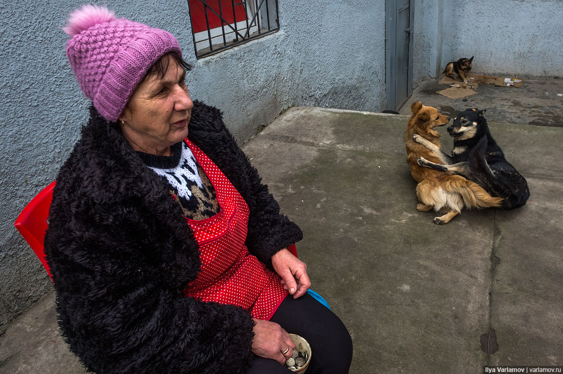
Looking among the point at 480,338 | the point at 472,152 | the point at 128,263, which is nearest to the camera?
the point at 128,263

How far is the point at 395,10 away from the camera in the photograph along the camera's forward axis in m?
7.19

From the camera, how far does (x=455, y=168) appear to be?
3.07m

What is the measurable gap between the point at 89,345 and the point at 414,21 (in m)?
8.68

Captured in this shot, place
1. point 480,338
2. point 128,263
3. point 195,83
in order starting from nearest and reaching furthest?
point 128,263 < point 480,338 < point 195,83

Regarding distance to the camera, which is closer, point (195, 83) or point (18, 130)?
point (18, 130)

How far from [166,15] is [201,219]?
239 cm

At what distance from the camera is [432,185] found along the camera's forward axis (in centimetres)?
299

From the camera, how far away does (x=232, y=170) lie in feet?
5.63

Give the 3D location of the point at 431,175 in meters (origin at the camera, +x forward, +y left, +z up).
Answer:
(3.07, -1.14, 0.09)

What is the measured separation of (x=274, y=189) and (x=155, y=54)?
2257 mm

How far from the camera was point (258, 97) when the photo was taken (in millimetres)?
4484

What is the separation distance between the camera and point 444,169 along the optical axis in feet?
10.1

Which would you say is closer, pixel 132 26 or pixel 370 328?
pixel 132 26

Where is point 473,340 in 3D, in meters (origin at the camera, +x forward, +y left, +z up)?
(2.03, -0.96, -0.77)

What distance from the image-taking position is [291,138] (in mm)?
4379

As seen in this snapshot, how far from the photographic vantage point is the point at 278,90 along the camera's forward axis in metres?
4.83

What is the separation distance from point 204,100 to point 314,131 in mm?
1349

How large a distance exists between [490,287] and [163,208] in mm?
1971

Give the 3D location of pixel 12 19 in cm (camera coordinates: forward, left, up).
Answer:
(216, 143, 89)

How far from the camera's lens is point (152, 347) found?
119 cm

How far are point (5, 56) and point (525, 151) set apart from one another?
13.4 feet

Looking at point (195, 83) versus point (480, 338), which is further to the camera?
point (195, 83)
